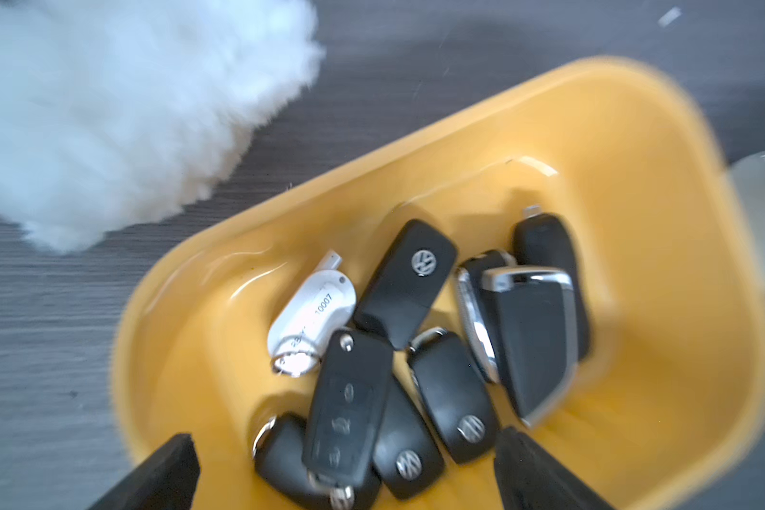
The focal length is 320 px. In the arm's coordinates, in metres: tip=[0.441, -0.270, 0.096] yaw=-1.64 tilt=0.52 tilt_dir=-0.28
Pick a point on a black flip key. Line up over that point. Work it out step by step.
Black flip key: at (409, 466)
Going straight down, the gripper lands at: (328, 395)
Gap right in the image ≈ 0.041 m
Gap up in the image ≈ -0.036 m
Image right, in the arm's axes = (cos(yaw), sin(yaw)) = (cos(-1.64), sin(-1.64)) = (-0.069, -0.998)
Image up, in the arm's axes = (-sin(yaw), cos(yaw)) = (0.998, -0.069)
Move = gap right × image right + gap up × image up = 0.041 × (-0.069, -0.998) + (-0.036) × (0.998, -0.069) = (-0.039, -0.038) m
Target = tip + move = (0.441, -0.270) + (-0.039, -0.038) = (0.402, -0.308) m
Distance to move = √((-0.039)² + (-0.038)²) = 0.054 m
Lined up already (within 0.02 m)? 0.054 ≥ 0.02, so no
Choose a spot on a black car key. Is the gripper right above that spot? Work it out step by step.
Black car key: at (416, 266)
Going straight down, the gripper lands at: (328, 395)
Gap right in the image ≈ 0.043 m
Gap up in the image ≈ 0.056 m
Image right, in the arm's axes = (cos(yaw), sin(yaw)) = (cos(-1.64), sin(-1.64)) = (-0.069, -0.998)
Image up, in the arm's axes = (-sin(yaw), cos(yaw)) = (0.998, -0.069)
Move = gap right × image right + gap up × image up = 0.043 × (-0.069, -0.998) + 0.056 × (0.998, -0.069) = (0.053, -0.047) m
Target = tip + move = (0.441, -0.270) + (0.053, -0.047) = (0.494, -0.317) m
Distance to move = √(0.053² + (-0.047)²) = 0.071 m
Lined up (within 0.02 m)? 0.071 ≥ 0.02, so no
